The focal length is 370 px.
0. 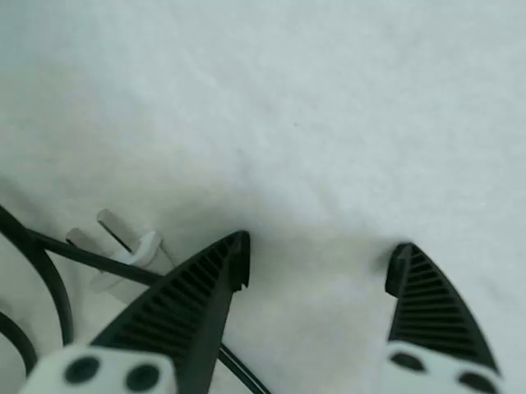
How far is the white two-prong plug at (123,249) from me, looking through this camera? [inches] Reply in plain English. About 5.9in from the camera.
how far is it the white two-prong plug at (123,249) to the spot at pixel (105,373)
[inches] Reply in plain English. Best guess: 3.2in.
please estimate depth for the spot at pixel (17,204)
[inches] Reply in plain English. Maybe 5.9in.
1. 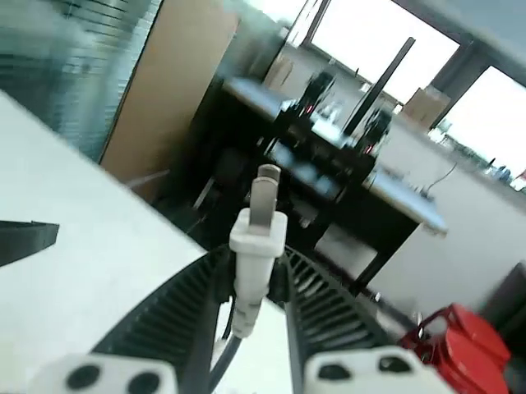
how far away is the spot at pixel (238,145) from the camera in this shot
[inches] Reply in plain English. Estimated at 66.3in.
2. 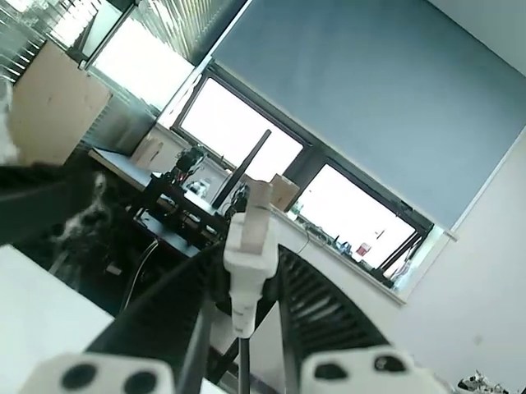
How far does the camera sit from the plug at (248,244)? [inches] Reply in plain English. Its depth is about 4.6in.
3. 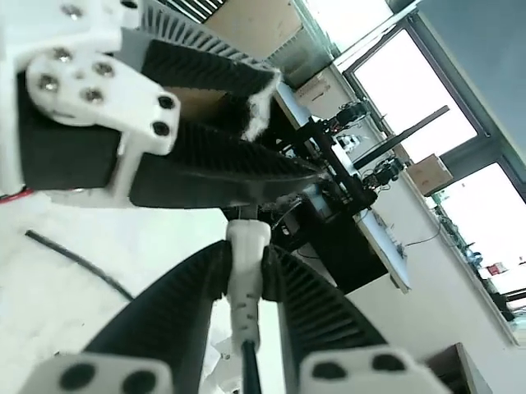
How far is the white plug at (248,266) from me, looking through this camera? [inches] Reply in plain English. That's 4.8in.
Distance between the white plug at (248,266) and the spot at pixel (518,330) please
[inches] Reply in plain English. ~94.5in
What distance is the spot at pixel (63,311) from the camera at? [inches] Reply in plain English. Somewhere near 11.2in.
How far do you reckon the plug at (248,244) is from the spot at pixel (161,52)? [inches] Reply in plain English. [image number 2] Estimated: 71.0in.
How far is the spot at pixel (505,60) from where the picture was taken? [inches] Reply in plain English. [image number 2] About 77.7in.
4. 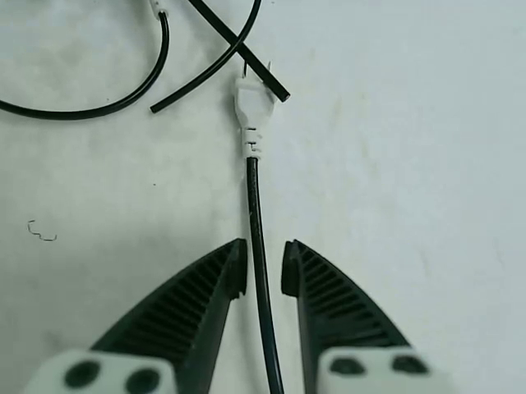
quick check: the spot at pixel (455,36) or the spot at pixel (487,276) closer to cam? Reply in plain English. The spot at pixel (487,276), I think.
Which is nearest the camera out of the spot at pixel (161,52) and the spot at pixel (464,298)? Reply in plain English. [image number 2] Should be the spot at pixel (161,52).
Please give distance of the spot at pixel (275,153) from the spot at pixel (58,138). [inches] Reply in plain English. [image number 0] I get 3.2in.
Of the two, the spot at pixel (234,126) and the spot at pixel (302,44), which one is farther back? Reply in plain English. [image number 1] The spot at pixel (302,44) is the farther one.
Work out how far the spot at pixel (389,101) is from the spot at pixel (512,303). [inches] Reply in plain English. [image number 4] ~4.8in
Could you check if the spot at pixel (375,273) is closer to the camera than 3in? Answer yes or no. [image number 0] no
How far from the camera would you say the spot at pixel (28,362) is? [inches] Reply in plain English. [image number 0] Depth: 7.0in.
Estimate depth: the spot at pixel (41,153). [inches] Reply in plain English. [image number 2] Somewhere near 46.9in.
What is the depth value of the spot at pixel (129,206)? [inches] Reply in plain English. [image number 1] About 20.6in from the camera.
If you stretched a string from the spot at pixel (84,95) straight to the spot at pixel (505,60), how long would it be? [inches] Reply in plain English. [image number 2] I get 81.0in.
